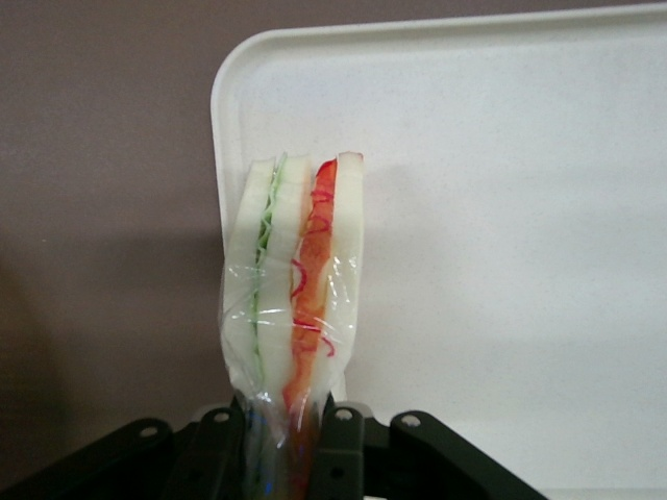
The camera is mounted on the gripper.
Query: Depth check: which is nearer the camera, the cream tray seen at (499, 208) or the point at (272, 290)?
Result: the point at (272, 290)
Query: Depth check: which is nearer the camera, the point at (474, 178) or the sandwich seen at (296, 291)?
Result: the sandwich seen at (296, 291)
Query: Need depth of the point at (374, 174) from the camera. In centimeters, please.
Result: 20.6 centimeters
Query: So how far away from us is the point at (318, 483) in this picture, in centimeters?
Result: 8.4 centimeters
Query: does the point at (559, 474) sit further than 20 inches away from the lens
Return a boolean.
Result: false
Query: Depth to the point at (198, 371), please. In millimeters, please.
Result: 233 millimeters
